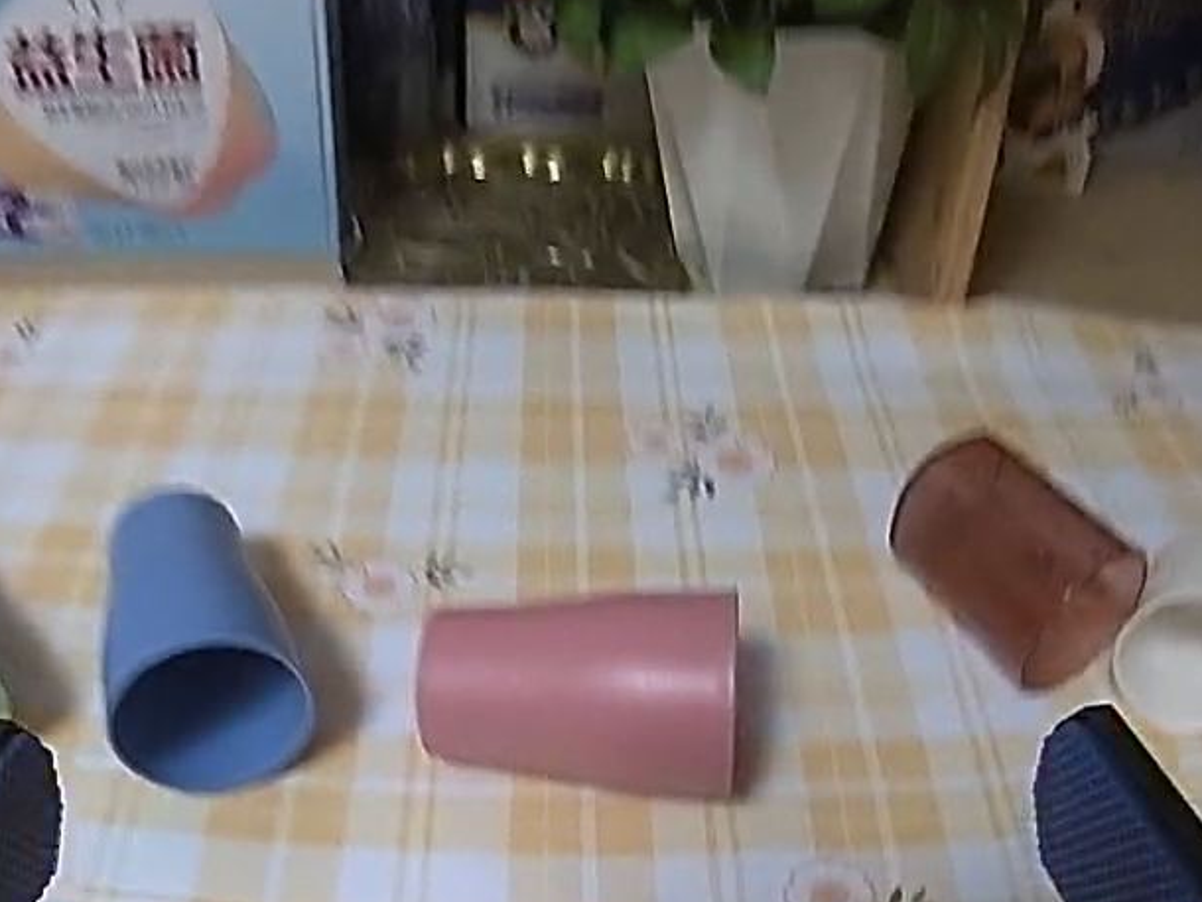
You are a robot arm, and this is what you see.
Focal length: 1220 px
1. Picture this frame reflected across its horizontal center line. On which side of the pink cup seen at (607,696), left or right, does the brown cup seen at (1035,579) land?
Right.
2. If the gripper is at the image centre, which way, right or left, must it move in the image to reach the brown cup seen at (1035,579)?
Right.
